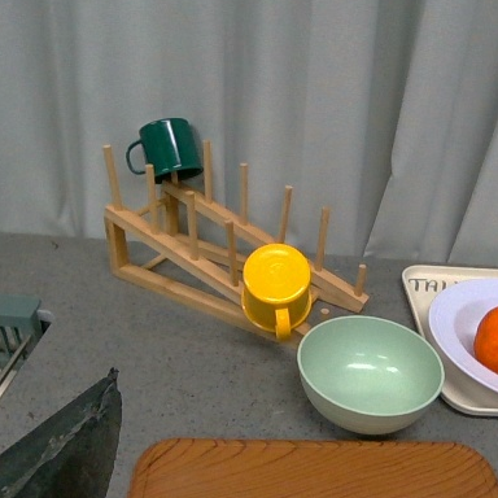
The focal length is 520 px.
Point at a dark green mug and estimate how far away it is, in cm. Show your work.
Location: (165, 139)
Opposite edges: (153, 121), (167, 176)
Apparent span = sqrt((167 - 153)^2 + (176 - 121)^2) = 57 px
True span: about 7.1 cm
Distance = focal length * true span / apparent span = 520 * 7.1 / 57 = 64.8 cm
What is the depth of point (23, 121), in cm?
67.8
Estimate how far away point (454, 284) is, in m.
0.659
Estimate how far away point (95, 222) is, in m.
0.763
